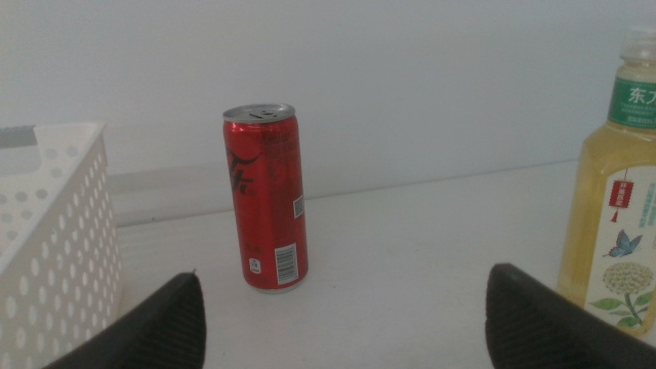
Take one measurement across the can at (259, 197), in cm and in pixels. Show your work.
Actual span ≈ 5.3 cm
Edges: (233, 200), (303, 193)
Apparent span = √((303 - 233)² + (200 - 193)²) = 70 px
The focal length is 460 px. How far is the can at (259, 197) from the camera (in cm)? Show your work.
Distance from the camera = focal length × actual span / apparent span = 460 × 5.3 / 70 = 34.8 cm
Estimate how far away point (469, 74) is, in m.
0.541
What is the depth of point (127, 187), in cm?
49.8
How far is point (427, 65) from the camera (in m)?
0.524
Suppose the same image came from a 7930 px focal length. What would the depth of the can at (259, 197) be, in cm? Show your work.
Distance from the camera = focal length × actual span / apparent span = 7930 × 5.3 / 70 = 600.4 cm
